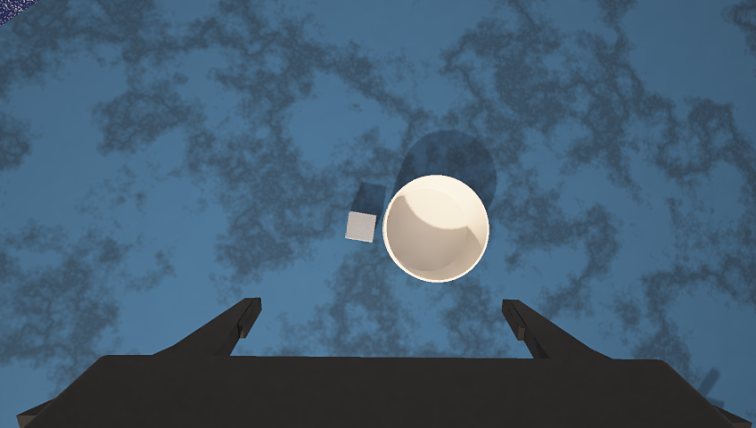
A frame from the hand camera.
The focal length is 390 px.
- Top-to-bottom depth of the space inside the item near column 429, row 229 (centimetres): 3.2
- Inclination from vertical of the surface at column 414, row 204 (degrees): 90
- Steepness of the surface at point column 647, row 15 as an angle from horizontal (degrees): 0
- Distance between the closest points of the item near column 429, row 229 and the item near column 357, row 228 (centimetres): 0.6
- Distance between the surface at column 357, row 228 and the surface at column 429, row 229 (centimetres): 6.3
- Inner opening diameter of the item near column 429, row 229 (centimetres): 7.7
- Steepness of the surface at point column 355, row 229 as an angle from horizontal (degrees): 0
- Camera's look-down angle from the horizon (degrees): 82
